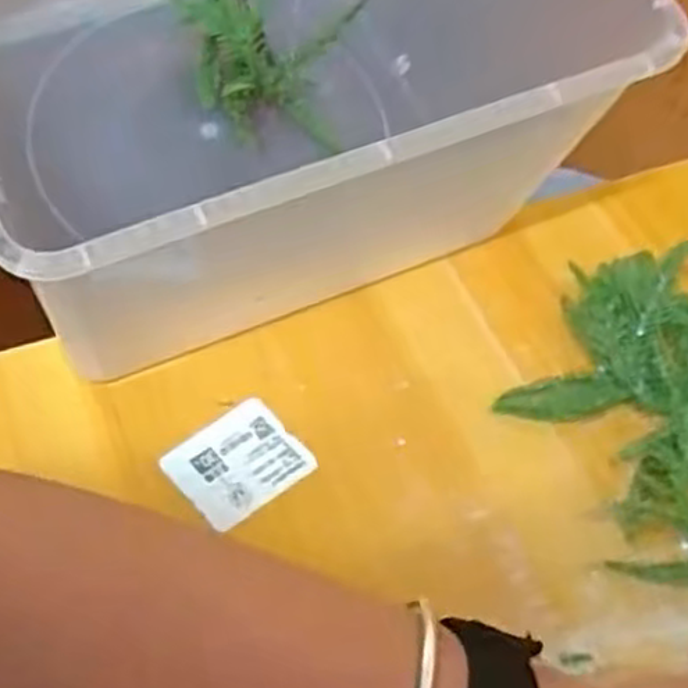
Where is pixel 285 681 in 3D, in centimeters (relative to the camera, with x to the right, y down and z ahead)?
(-1.5, 8.6, 24.3)

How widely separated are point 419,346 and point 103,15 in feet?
0.949

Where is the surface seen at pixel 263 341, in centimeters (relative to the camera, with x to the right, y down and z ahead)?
(-4.1, 0.0, 49.1)

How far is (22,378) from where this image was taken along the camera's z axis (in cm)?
46.8

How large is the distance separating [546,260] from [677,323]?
3.57 inches

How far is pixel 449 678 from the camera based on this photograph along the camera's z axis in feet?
0.877

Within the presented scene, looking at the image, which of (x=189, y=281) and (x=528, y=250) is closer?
(x=189, y=281)

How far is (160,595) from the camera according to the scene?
0.774ft

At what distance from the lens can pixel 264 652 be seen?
0.241m

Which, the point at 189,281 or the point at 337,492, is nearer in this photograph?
the point at 337,492

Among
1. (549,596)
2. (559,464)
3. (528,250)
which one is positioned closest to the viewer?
(549,596)

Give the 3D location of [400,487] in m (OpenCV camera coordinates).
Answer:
(0.025, 0.066, 0.447)

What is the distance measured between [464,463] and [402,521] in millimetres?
44

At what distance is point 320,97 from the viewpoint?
60.7cm

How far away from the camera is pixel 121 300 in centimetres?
48.3

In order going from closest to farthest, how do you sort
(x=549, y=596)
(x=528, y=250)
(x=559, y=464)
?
(x=549, y=596) → (x=559, y=464) → (x=528, y=250)

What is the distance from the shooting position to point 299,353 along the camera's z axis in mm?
489

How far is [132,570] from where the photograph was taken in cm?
23.6

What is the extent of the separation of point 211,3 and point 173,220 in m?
0.257

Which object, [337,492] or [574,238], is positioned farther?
[574,238]

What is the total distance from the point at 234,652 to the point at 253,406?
0.236 m

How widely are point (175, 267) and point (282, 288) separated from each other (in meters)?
0.055

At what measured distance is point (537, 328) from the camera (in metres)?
0.525
